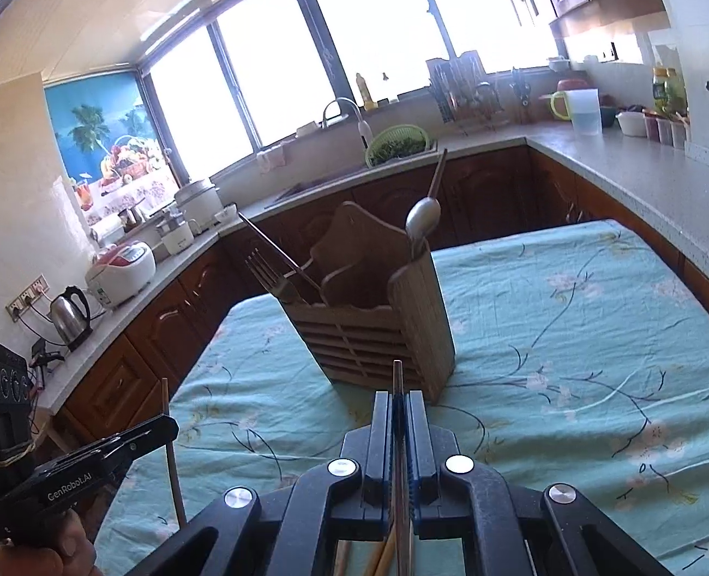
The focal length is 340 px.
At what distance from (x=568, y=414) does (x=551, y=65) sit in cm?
187.0

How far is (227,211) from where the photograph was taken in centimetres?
166.9

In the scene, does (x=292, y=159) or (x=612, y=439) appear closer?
(x=612, y=439)

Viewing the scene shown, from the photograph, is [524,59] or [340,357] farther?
[524,59]

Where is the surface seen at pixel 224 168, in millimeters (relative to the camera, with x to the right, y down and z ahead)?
(-900, -823, 2085)

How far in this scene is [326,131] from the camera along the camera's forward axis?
1.71 metres

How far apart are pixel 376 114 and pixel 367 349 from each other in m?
1.62

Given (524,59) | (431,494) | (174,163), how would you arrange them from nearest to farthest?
1. (431,494)
2. (524,59)
3. (174,163)

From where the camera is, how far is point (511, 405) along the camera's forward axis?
262mm

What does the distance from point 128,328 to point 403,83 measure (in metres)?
1.76

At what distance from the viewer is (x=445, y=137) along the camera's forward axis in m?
1.43

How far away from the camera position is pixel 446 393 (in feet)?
1.01

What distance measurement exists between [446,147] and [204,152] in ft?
5.71

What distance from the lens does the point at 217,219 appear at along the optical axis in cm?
167.6

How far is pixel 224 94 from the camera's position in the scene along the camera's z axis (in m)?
1.86

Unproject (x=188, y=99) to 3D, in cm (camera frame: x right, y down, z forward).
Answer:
(-121.0, -134.9, 190.5)

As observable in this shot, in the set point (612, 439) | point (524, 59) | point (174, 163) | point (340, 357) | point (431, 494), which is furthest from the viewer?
point (174, 163)

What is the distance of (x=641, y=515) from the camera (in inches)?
4.80

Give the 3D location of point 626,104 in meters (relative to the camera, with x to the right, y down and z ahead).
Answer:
(1.098, -0.818, 0.900)

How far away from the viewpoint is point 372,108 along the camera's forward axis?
1.60m

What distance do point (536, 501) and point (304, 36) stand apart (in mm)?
2232

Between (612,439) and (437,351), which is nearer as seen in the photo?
(612,439)

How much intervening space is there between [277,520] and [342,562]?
8.08 inches
